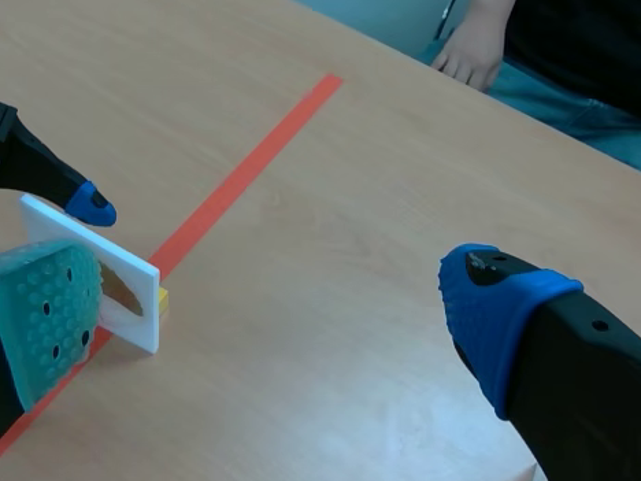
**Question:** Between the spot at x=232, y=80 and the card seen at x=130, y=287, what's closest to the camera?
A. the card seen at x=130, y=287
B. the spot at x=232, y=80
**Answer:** A.

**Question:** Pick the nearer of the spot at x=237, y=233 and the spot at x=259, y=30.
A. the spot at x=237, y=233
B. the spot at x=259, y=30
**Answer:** A.

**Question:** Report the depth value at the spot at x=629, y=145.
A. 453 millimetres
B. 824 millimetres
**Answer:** B.

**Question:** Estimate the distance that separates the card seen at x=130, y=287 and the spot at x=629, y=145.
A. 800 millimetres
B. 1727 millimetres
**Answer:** A.

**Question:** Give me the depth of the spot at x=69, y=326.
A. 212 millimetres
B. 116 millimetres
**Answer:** B.

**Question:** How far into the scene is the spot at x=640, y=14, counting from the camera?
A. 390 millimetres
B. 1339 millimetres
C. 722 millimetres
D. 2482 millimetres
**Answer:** C.

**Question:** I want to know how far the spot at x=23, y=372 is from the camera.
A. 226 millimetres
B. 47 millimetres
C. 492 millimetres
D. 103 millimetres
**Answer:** D.

